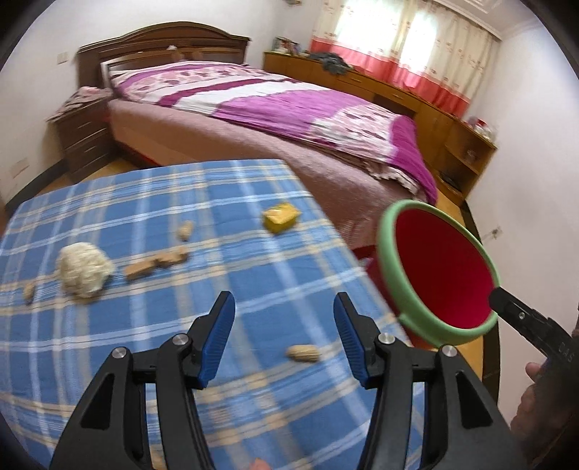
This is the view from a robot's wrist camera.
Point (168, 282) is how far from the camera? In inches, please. 7.6in
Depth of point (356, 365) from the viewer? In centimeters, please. 7.3cm
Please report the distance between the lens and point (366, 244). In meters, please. 0.715m
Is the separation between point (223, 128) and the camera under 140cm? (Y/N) Y
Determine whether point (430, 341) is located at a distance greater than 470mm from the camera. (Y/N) N
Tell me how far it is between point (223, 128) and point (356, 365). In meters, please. 0.860m
